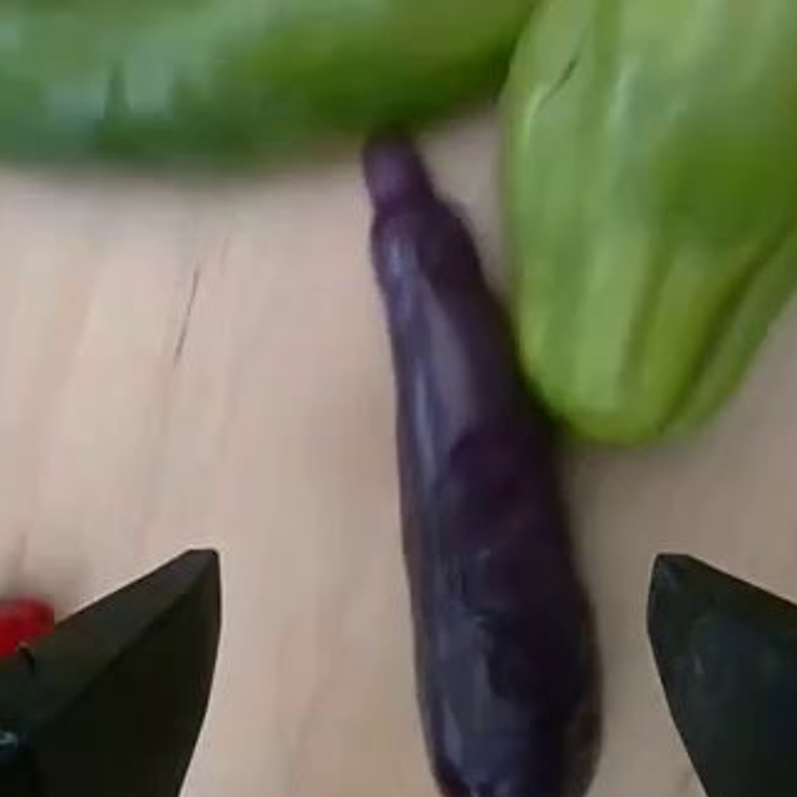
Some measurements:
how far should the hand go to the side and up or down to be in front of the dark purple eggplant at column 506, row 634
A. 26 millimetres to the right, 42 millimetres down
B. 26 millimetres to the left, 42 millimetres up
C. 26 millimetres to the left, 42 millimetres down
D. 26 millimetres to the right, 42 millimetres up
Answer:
A. 26 millimetres to the right, 42 millimetres down
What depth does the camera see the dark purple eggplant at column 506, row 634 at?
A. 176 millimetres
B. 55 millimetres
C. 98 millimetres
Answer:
A. 176 millimetres
